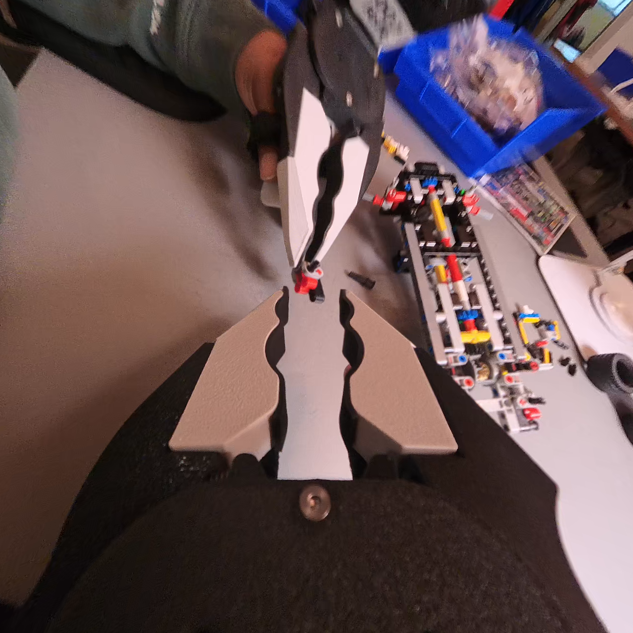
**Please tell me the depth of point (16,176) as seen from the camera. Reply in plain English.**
The camera sees point (16,176) at a depth of 17.3 centimetres.

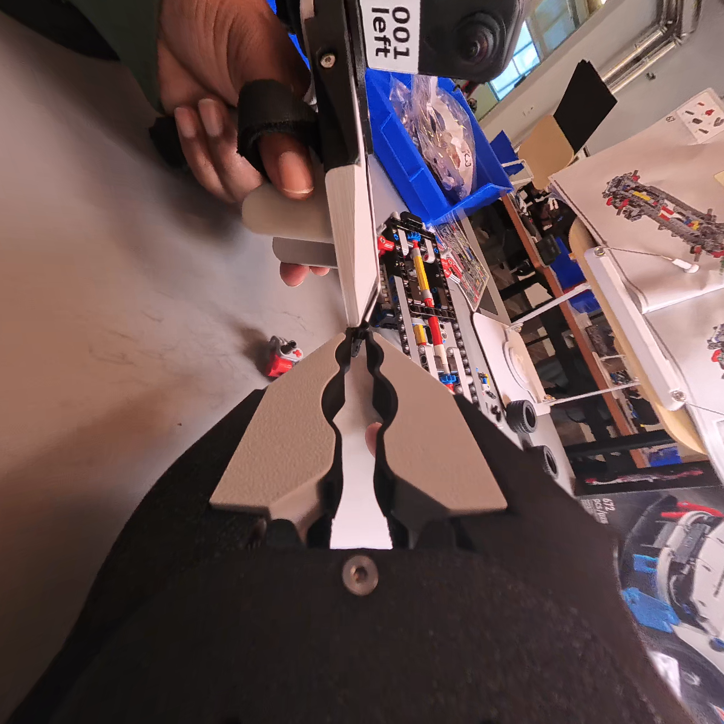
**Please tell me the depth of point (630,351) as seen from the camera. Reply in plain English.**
The camera sees point (630,351) at a depth of 37.2 centimetres.

